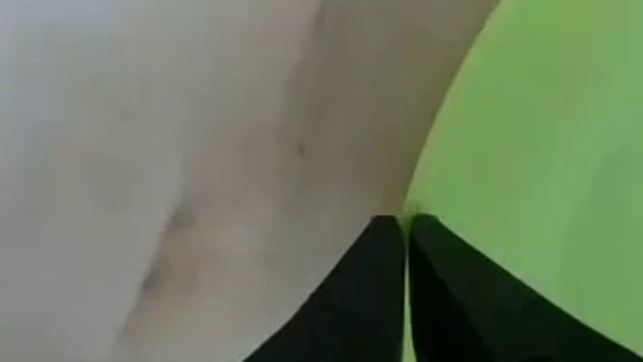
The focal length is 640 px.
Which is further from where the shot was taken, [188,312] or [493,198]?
[188,312]

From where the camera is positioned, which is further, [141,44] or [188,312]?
[188,312]

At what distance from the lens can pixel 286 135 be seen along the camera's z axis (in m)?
0.129

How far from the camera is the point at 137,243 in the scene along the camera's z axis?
134 millimetres

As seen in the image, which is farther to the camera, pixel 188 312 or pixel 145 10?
pixel 188 312

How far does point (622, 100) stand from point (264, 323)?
88 millimetres

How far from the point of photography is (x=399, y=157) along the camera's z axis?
132mm

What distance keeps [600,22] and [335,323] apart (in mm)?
78

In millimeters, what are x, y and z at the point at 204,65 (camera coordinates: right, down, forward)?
(-23, -22, 122)

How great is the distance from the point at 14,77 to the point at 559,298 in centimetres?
11.6

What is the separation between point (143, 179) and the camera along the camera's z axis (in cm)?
12.9

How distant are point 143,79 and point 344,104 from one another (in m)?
0.040

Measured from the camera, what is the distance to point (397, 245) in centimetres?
9.3

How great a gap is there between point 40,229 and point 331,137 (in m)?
0.062

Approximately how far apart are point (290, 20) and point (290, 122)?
0.020m

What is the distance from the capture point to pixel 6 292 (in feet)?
0.443

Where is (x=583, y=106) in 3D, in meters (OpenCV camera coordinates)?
(0.049, -0.014, 0.116)

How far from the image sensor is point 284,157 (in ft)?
0.427

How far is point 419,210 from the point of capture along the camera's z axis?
4.56 inches

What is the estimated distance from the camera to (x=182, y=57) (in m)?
0.121

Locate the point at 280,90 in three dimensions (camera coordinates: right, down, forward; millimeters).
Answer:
(-8, -18, 125)
